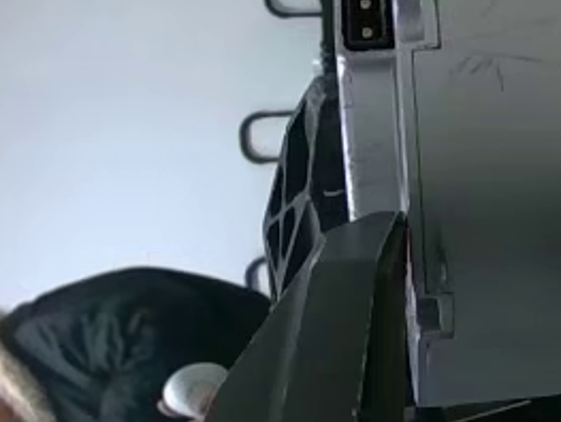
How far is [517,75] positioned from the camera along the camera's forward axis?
0.292 feet

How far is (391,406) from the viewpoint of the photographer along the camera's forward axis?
7.3 centimetres

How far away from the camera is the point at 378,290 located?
0.076 metres

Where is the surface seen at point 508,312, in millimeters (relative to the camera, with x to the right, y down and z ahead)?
(27, 12, 97)

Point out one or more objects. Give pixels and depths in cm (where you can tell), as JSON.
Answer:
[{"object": "person", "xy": [62, 378]}, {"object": "small socket", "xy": [363, 15], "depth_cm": 10.7}]

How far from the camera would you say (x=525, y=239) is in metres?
0.091

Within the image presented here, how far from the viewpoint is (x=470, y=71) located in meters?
0.089

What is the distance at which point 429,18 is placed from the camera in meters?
0.090

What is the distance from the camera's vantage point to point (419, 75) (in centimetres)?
9.0

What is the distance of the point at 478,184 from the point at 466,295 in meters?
0.014

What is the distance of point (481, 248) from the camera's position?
0.092 metres

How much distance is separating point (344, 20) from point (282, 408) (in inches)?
2.53

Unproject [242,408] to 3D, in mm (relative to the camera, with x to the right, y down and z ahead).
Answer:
(-3, 15, 68)
